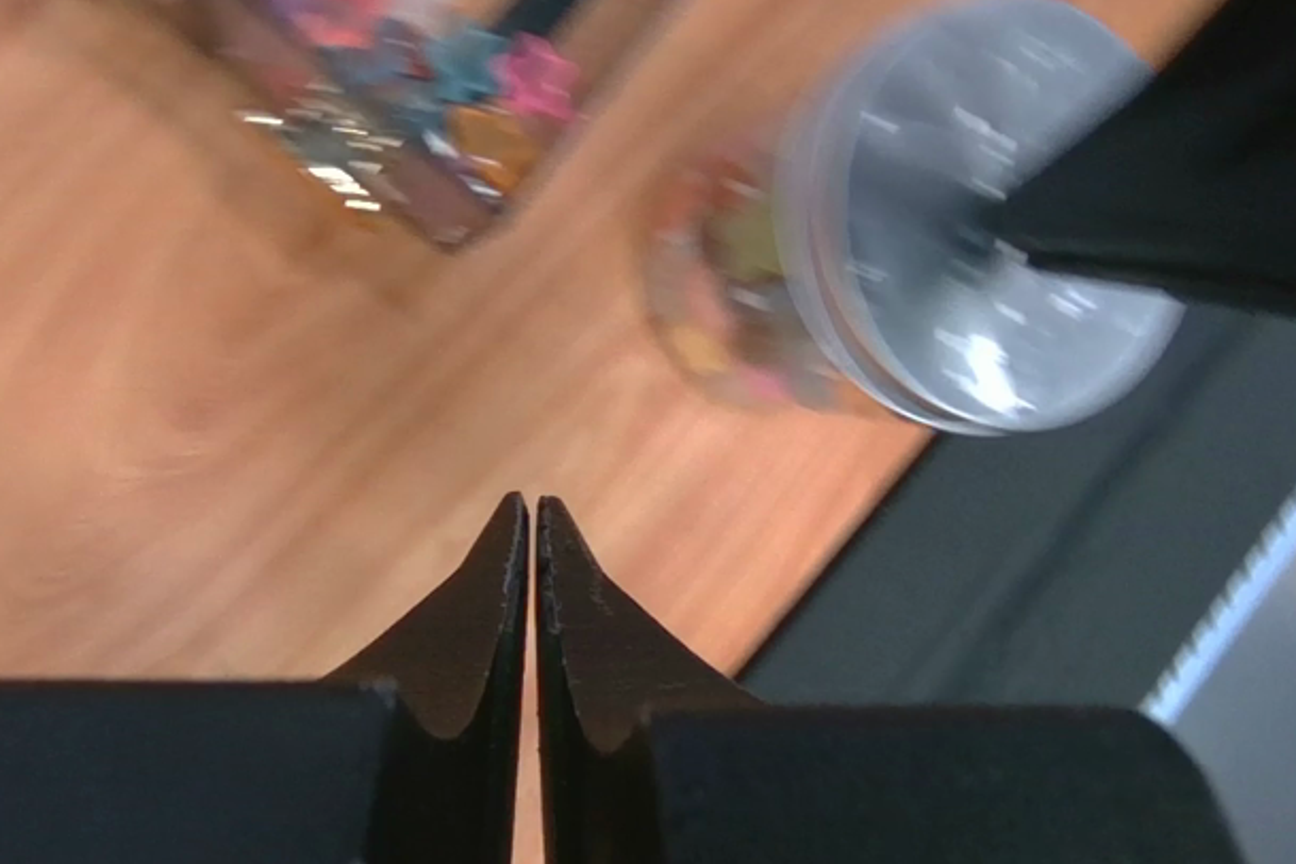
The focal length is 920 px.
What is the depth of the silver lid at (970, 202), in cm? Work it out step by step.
Actual size: about 8.0 cm
Opposite edges: (944, 10), (1001, 429)
Size in the image = sqrt((1001 - 944)^2 + (429 - 10)^2) = 423 px
Distance from the camera = focal length * actual size / size in the image = 920 * 8.0 / 423 = 17.4 cm
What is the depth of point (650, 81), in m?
0.264
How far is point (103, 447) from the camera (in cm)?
23.2
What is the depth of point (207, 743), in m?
0.032
